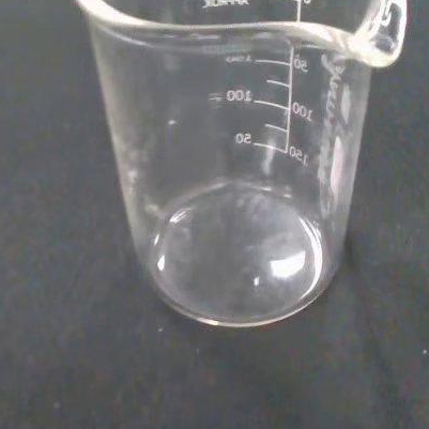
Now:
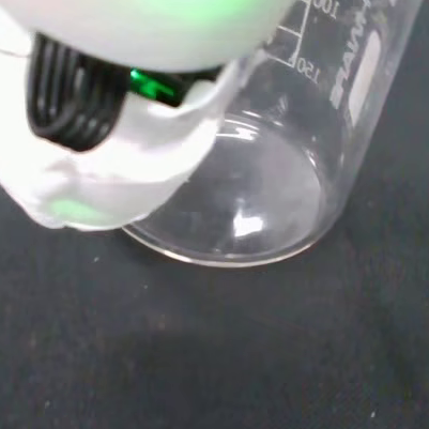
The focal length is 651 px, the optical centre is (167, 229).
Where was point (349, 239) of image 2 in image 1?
[358, 297]
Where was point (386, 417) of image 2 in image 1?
out of view
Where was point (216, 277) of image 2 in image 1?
[252, 338]
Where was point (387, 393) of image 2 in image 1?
[386, 425]
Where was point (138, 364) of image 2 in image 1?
[196, 413]
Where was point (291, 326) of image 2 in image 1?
[311, 375]
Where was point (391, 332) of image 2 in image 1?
[390, 374]
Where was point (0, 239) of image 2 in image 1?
[89, 320]
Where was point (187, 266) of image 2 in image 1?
[230, 331]
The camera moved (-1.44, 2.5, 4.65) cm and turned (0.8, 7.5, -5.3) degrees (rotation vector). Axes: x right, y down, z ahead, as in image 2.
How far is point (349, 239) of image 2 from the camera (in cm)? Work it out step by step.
In image 1: (358, 297)
Lens distortion: small
Without the rotation = (358, 297) rotated by (-0.8, -7.5, 5.3) degrees = (262, 317)
Disparity in x = 262 − 349 = -87 px
Pixels from centre = 262 − 167 = 95 px
Depth = (focal length × move right − pixels from centre × move ahead) / disparity = (651 × (-1.44) − 95 × 4.65) / (-87) = (-937.44 − 441.75) / (-87) = -1379.19 / (-87) = 15.9 cm
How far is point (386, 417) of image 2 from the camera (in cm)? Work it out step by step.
In image 1: out of view, so can't triangulate
Estimated depth ≈ 12.7 cm
